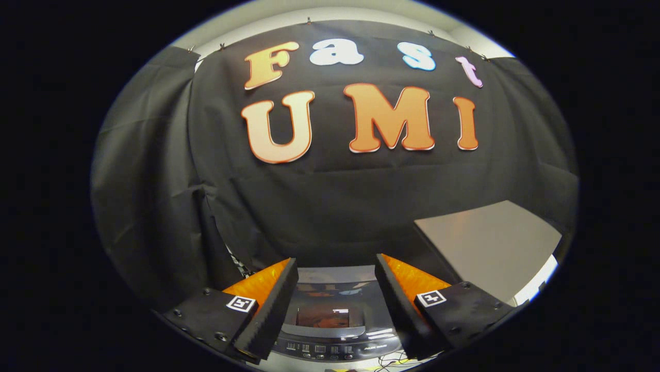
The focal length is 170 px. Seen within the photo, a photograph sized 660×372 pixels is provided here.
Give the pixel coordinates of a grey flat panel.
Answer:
(490, 248)

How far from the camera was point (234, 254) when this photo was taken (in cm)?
69.8

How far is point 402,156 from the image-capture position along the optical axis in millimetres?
617

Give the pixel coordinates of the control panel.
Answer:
(330, 350)

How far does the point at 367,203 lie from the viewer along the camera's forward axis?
0.695 meters

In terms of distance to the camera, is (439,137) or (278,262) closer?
(439,137)

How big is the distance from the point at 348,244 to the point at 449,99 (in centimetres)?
94.9

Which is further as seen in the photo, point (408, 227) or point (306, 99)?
point (408, 227)

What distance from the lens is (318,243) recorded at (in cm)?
78.2

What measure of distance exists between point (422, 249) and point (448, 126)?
612 millimetres

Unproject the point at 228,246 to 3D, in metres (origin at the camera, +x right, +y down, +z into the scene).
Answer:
(-0.553, 0.348, 0.683)

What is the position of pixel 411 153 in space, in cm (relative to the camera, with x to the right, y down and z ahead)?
(31.2, -16.1, 60.9)

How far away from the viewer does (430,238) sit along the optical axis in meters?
0.295

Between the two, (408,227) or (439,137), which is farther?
(408,227)

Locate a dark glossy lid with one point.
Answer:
(330,312)

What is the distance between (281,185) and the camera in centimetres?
69.3

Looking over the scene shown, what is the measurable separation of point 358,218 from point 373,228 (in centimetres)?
9.9

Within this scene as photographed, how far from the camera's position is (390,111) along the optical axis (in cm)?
55.5

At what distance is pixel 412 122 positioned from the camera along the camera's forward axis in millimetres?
561

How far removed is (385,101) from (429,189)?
46.7cm
